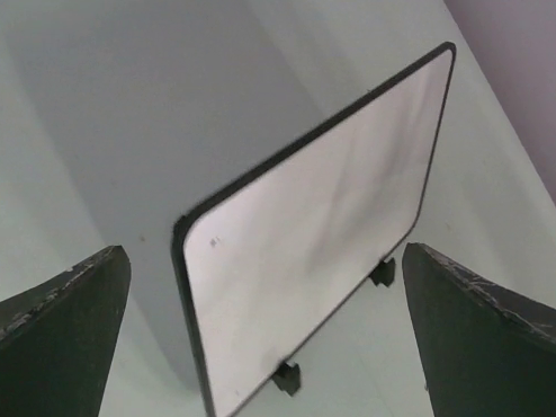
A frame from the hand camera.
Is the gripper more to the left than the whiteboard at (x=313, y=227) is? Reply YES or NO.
YES
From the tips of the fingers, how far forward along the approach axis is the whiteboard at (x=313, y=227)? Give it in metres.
Roughly 0.115 metres.
